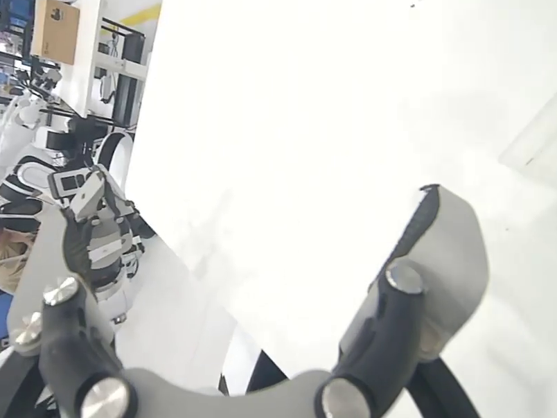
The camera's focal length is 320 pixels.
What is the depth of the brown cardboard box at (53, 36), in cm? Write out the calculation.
Physical span ≈ 26.9 cm
Edges: (51, 60), (58, 0)
Span in the image = √((58 - 51)² + (60 - 0)²) = 60 px
Depth = focal length × physical span / span in the image = 320 × 26.9 / 60 = 143.5 cm
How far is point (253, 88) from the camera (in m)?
0.400
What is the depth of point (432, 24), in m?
0.241
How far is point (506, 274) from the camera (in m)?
0.197
